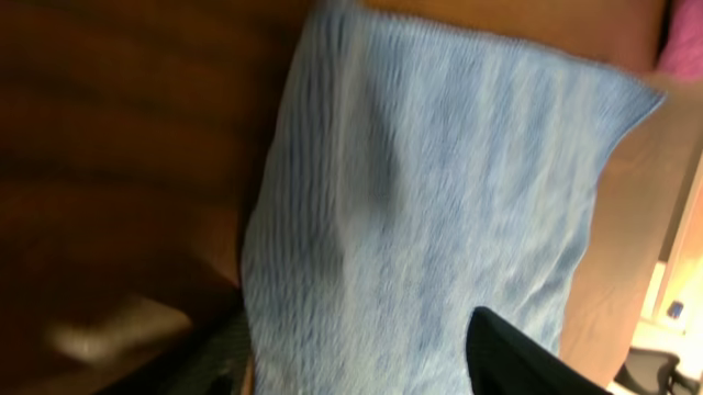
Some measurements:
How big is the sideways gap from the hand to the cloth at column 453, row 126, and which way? right by 3.9 centimetres
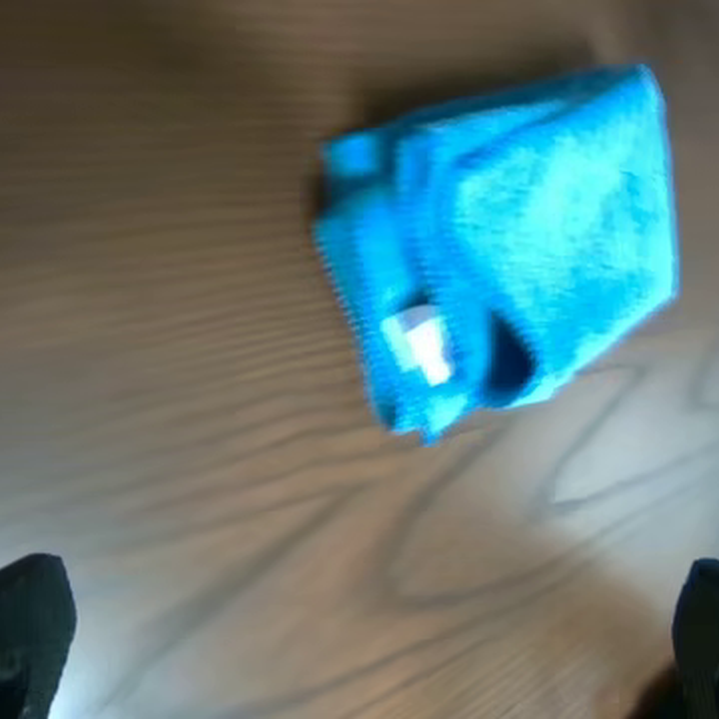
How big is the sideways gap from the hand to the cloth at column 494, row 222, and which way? right by 4.0 centimetres
